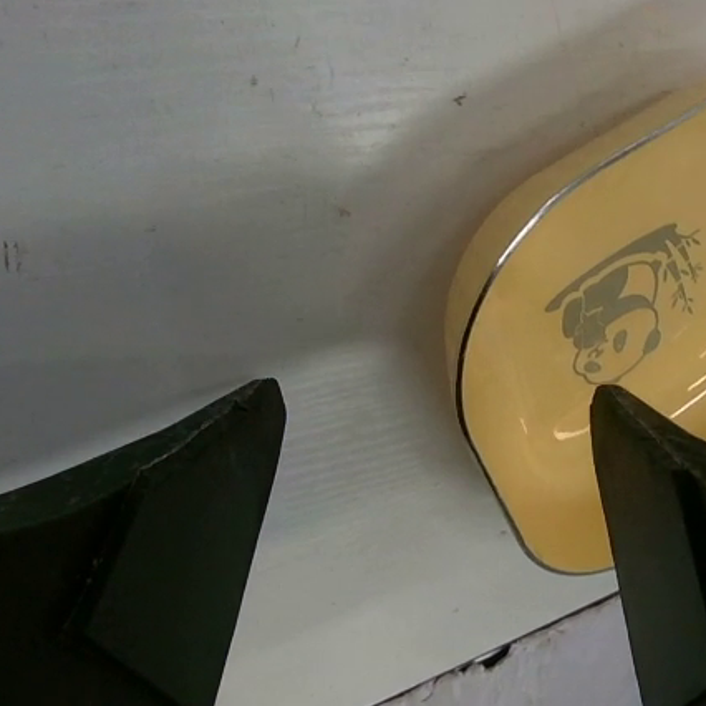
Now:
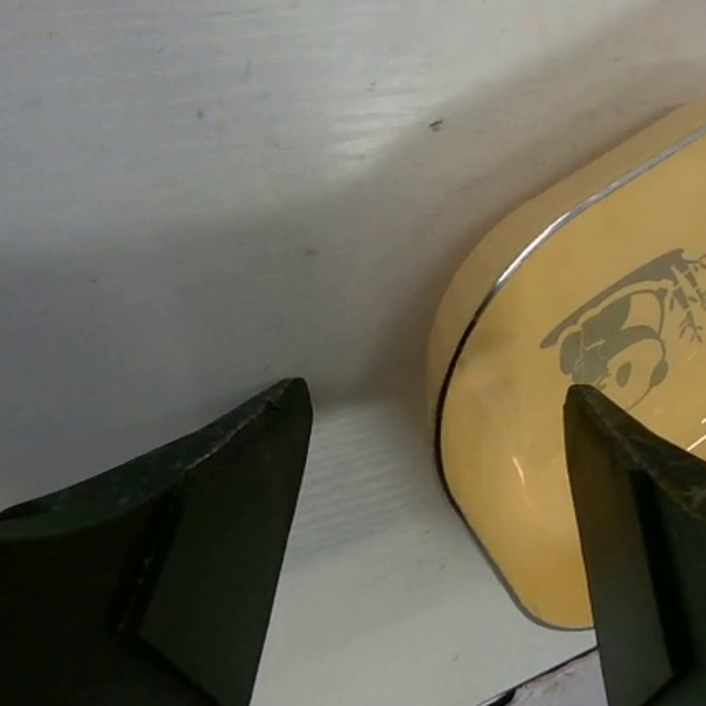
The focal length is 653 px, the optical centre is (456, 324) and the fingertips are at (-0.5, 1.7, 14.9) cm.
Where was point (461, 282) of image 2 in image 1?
[477, 245]
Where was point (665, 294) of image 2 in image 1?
[659, 266]
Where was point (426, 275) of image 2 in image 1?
[446, 237]
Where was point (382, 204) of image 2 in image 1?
[408, 170]
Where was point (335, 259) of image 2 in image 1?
[365, 219]
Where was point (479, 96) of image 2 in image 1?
[499, 75]
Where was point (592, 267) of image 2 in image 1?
[594, 237]
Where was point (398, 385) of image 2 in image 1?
[418, 341]
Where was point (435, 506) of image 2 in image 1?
[444, 458]
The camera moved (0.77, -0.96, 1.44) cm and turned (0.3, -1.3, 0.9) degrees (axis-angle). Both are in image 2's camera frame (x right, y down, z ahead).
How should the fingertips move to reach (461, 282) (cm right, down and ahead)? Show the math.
Same point in image 1: (477, 245)
Lens distortion: small
Without the rotation = (477, 245) rotated by (-0.3, 1.3, -0.9) degrees = (491, 248)
Shift in y = 248 - 282 = -34 px
Pixels from centre = 248 - 324 = -76 px
Depth = (focal length · move down - pixels from centre · move ahead) / shift = (653 · (-0.96) - (-76) · 1.44) / (-34) = (-626.88 - (-109.44)) / (-34) = -517.44 / (-34) = 15.2 cm
Right of the camera = (x - centre x) · depth / focal length = (461 - 456) · 15.2 / 653 = 0.1 cm
Down from the camera = (y - centre y) · depth / focal length = (282 - 324) · 15.2 / 653 = -1.0 cm
From the fingertips = (right, down, depth) - fingertips = (0.1, -1.0, 15.2) - (-0.5, 1.7, 14.9) = (0.6, -2.7, 0.3) cm
If I closed now, would that point be between the fingertips? no
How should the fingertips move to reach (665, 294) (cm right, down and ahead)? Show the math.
Same point in image 1: (659, 266)
Lens distortion: small
Without the rotation = (659, 266) rotated by (-0.3, 1.3, -0.9) degrees = (674, 266)
Shift in y = 266 - 294 = -28 px
Pixels from centre = 266 - 324 = -58 px
Depth = (focal length · move down - pixels from centre · move ahead) / shift = (653 · (-0.96) - (-58) · 1.44) / (-28) = (-626.88 - (-83.52)) / (-28) = -543.36 / (-28) = 19.4 cm
Right of the camera = (x - centre x) · depth / focal length = (665 - 456) · 19.4 / 653 = 6.2 cm
Down from the camera = (y - centre y) · depth / focal length = (294 - 324) · 19.4 / 653 = -0.9 cm
From the fingertips = (right, down, depth) - fingertips = (6.2, -0.9, 19.4) - (-0.5, 1.7, 14.9) = (6.7, -2.6, 4.5) cm
If I closed now, would that point be between the fingertips? no
